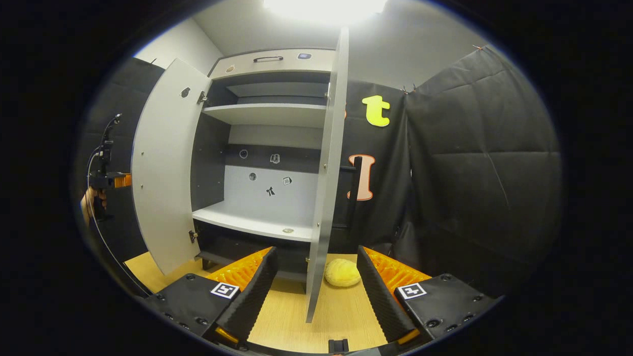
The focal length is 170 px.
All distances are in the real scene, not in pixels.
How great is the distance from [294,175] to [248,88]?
49.7 cm

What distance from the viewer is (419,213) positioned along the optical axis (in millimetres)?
813

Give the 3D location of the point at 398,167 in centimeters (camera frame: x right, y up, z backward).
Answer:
(54.3, 7.9, -98.0)

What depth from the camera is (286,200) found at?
0.719 m

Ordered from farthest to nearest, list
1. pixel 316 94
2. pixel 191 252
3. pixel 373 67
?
pixel 373 67 → pixel 316 94 → pixel 191 252

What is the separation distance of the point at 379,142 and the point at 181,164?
1.053m

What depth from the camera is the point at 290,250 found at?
63.3 cm

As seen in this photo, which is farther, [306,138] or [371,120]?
[371,120]

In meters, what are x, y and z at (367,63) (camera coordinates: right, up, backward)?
(0.414, 1.086, -0.972)

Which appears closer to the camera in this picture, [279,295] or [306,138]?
[279,295]

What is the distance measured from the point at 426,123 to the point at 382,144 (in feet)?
1.119

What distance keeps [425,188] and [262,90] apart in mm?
1010

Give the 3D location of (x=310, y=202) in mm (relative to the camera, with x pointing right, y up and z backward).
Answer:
(-26, -126, -716)

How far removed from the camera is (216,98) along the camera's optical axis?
18.99 inches

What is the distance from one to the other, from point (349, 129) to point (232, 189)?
78.9cm

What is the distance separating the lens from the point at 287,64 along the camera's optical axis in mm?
406

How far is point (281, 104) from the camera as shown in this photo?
1.411 feet

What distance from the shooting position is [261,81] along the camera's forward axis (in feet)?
1.604

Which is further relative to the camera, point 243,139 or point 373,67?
point 373,67

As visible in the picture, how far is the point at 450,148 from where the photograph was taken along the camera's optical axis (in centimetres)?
55.1

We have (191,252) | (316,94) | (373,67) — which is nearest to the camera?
(191,252)

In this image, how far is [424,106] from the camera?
0.752 metres

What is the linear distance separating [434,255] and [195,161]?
1.161m
